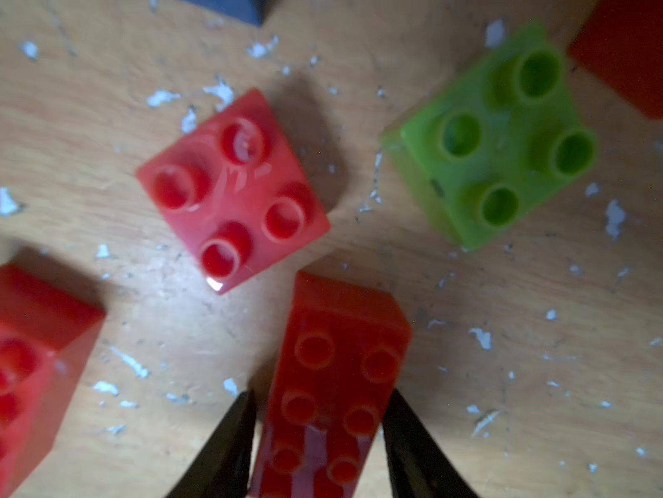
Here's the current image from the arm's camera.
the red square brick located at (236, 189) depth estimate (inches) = 2
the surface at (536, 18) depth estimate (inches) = 3
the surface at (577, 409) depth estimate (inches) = 4
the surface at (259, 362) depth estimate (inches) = 4
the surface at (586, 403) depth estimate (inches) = 4
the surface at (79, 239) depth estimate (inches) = 3
